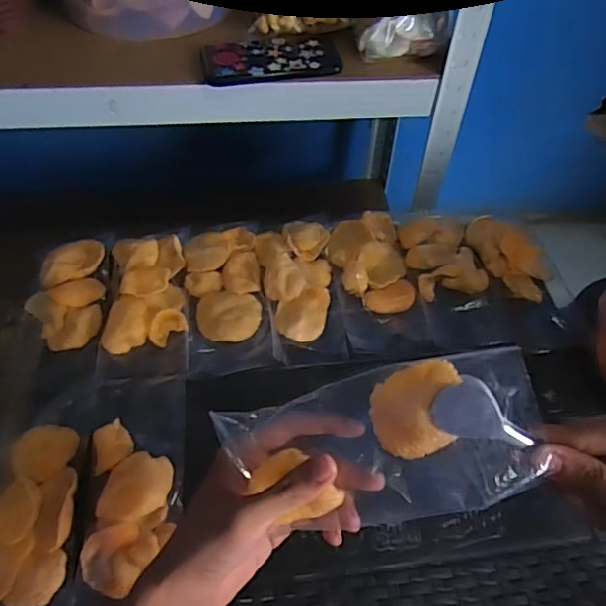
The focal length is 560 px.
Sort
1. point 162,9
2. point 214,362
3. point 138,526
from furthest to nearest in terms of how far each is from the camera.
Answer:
point 162,9 > point 214,362 > point 138,526

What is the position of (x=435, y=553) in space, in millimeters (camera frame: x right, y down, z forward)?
(108, 204, 455)

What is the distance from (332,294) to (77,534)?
12.75 inches

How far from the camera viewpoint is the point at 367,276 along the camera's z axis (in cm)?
60.0

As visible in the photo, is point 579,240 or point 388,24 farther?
point 579,240

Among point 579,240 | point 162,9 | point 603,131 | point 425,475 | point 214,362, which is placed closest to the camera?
point 425,475

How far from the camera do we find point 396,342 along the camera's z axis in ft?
1.85

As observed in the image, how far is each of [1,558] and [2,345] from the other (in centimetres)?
21.3

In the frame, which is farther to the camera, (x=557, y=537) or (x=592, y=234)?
(x=592, y=234)

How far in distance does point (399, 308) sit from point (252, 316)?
15.5 centimetres

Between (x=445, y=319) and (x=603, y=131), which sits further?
(x=603, y=131)

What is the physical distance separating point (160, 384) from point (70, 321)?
120 mm

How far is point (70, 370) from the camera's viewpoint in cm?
54.9

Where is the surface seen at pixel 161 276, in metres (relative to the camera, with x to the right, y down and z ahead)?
(-0.149, -0.027, 0.586)

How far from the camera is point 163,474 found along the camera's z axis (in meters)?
0.48

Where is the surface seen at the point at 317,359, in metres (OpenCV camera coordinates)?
(0.015, 0.058, 0.568)

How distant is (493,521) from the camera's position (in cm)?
46.7

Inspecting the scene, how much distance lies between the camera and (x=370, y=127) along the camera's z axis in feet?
3.34

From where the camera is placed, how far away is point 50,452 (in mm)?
483

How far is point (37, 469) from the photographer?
0.47 m

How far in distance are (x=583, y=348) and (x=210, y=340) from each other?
370 mm

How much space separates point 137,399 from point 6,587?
179 mm

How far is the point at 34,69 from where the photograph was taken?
2.157 feet
